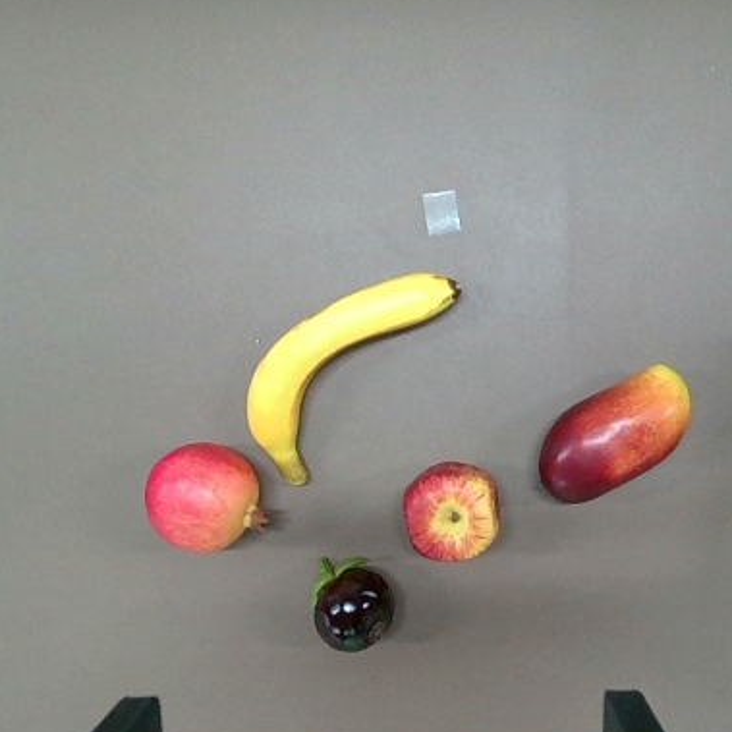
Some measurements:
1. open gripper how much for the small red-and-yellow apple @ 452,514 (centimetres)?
Approx. 6.4 cm.
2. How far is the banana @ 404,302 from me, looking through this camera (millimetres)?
Approx. 524 mm.
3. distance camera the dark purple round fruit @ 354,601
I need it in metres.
Approx. 0.529 m.
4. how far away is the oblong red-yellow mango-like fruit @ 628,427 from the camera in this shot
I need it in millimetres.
Approx. 503 mm.
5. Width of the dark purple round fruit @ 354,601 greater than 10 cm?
Nope.
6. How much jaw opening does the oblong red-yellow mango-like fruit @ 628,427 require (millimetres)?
Approx. 62 mm.
